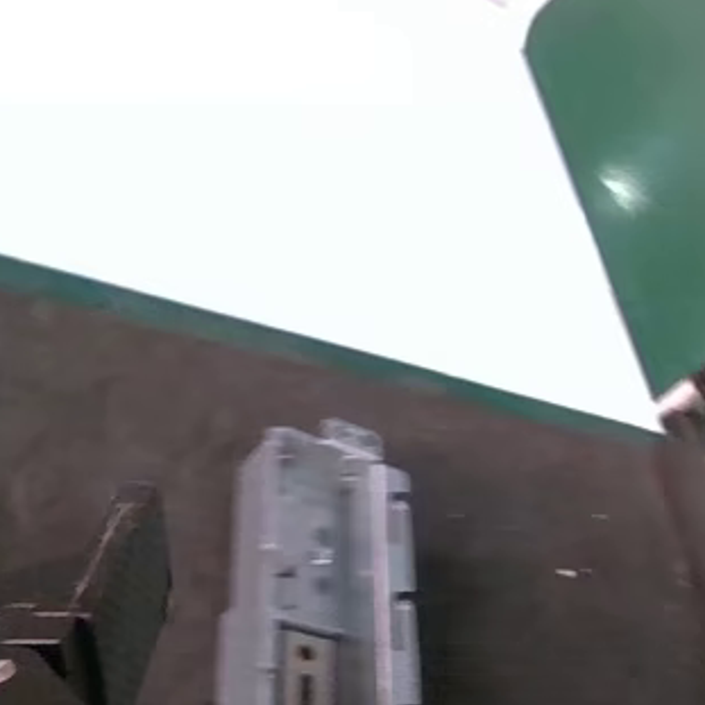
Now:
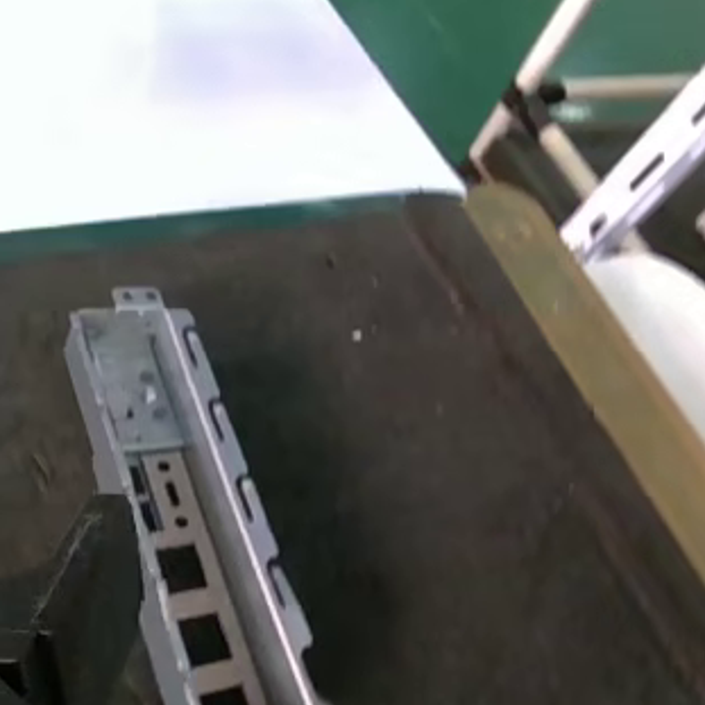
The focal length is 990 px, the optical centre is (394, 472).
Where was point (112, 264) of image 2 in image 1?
[323, 389]
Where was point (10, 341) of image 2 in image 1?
[184, 433]
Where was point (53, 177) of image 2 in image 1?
[274, 285]
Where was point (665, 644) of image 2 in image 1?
out of view
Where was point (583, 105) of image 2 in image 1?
out of view
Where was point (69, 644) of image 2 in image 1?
on the gripper
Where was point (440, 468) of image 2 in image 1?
out of view
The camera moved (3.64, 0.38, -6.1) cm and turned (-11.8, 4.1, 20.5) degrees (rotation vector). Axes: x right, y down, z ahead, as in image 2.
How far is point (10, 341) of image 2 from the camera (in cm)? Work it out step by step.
In image 1: (184, 433)
Lens distortion: small
Corrected for the turn = (184, 433) rotated by (11.8, -4.1, -20.5) degrees = (67, 319)
Disparity in x = 67 - 10 = 57 px
Pixels from centre = 67 - 394 = -327 px
Depth = (focal length × move right - pixels from centre × move ahead) / disparity = (990 × 3.64 - (-327) × (-6.1)) / 57 = (3603.6 - 1994.7) / 57 = 1608.9 / 57 = 28.2 cm
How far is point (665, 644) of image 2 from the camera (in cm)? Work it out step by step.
In image 1: out of view, so can't triangulate
Estimated depth ≈ 31.1 cm
